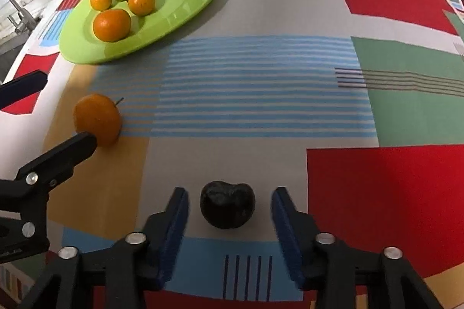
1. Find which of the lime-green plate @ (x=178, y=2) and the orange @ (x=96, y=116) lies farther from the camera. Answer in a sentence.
The lime-green plate, it's more distant.
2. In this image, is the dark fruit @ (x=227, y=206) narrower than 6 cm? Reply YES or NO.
YES
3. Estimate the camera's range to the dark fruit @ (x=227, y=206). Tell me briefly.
Maybe 11.8 cm.
